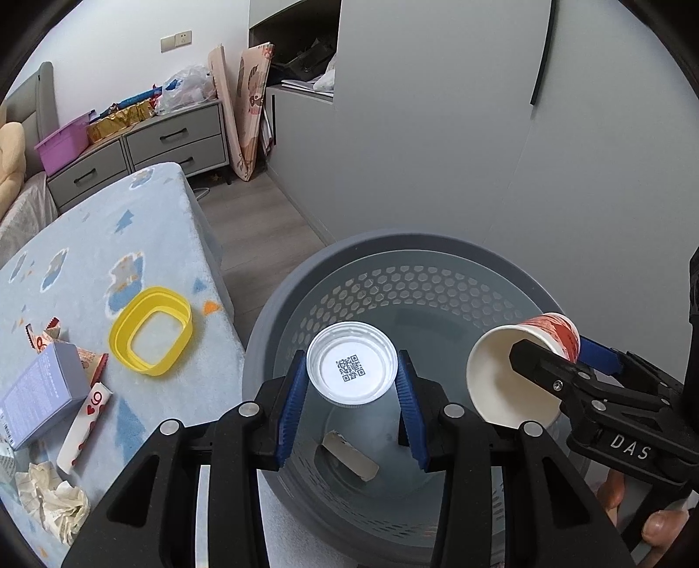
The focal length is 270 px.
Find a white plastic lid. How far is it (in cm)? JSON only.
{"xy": [350, 359], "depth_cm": 12.1}
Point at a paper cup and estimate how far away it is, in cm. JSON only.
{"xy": [503, 397], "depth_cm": 14.6}
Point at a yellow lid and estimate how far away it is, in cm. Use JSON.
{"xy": [156, 298], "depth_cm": 18.2}
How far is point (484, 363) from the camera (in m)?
0.153
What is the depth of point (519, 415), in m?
0.132
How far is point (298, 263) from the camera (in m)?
0.868
